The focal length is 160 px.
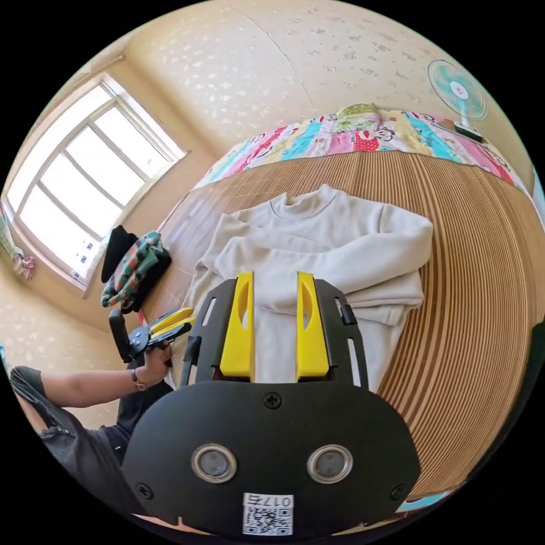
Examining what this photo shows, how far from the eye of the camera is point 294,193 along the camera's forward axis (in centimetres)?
47.5

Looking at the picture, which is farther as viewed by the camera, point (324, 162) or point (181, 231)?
point (181, 231)

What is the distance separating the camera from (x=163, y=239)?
0.894m

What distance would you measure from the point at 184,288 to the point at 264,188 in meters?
0.482

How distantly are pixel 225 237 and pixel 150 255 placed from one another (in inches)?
16.19

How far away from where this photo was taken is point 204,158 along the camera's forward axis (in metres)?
1.622

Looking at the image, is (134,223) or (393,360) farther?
(134,223)

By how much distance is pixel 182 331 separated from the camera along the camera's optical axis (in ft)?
1.135

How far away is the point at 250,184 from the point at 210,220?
0.249 m

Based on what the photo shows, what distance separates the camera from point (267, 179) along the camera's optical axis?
2.010 feet

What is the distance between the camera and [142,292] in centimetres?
59.8

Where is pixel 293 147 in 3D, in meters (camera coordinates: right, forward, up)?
(0.109, 0.708, 0.715)

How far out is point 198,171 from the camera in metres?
1.638

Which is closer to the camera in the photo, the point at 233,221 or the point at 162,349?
the point at 162,349

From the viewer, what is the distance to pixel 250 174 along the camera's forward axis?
0.727 metres

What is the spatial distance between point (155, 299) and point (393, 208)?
844mm

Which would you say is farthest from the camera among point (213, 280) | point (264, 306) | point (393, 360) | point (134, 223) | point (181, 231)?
point (134, 223)

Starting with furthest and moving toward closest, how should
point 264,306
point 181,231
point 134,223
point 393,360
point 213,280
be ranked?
1. point 134,223
2. point 181,231
3. point 213,280
4. point 264,306
5. point 393,360

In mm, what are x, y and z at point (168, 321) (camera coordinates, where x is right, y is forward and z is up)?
(-282, 365, -116)

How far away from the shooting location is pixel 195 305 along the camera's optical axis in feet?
1.366

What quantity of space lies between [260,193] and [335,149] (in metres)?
0.398

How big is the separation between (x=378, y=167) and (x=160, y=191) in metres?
2.061

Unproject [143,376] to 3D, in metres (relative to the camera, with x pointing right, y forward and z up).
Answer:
(-0.351, 0.296, -0.266)
